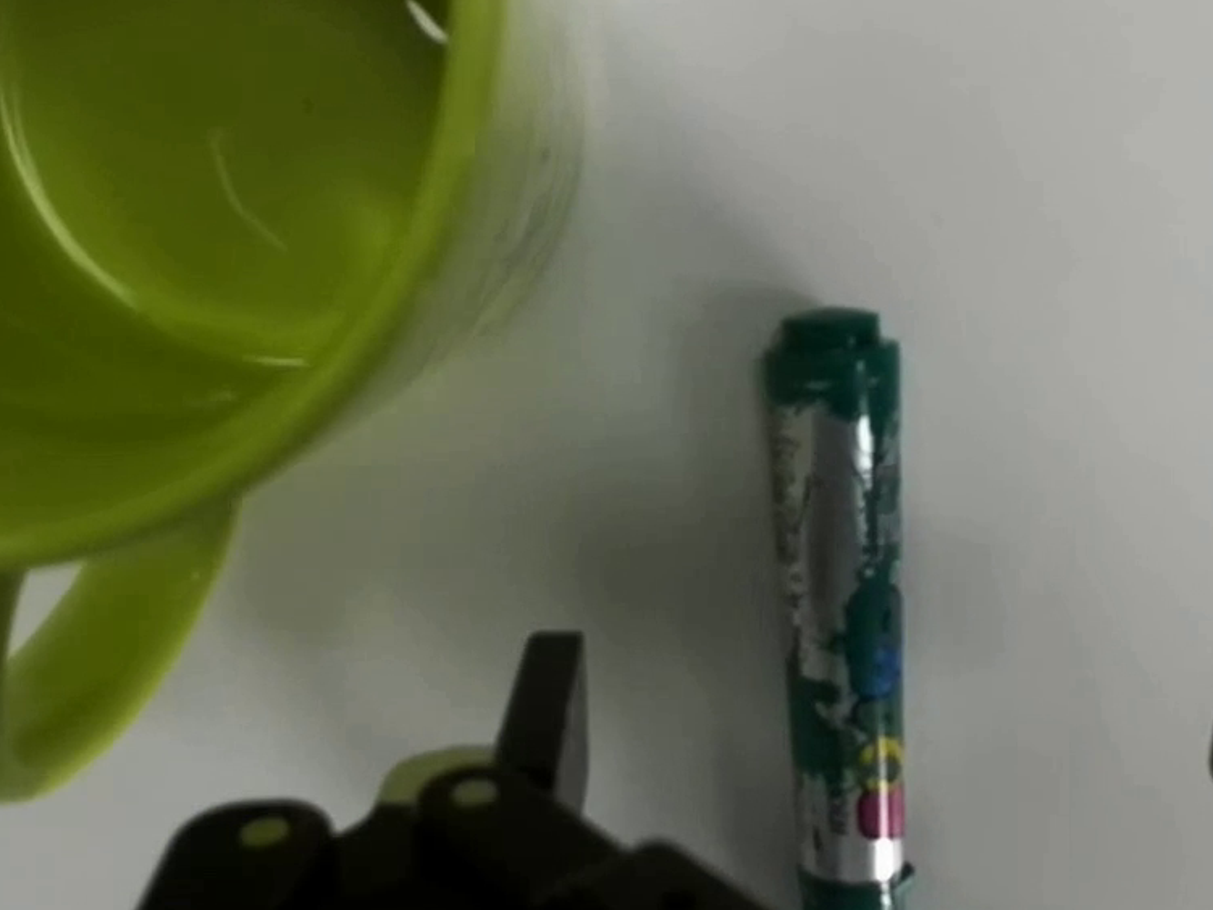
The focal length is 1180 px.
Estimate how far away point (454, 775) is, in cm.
11.7
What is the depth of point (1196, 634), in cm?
19.4
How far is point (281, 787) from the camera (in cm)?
19.6
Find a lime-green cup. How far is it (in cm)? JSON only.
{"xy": [409, 298], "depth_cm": 8.5}
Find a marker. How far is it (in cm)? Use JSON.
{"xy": [840, 594], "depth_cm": 17.3}
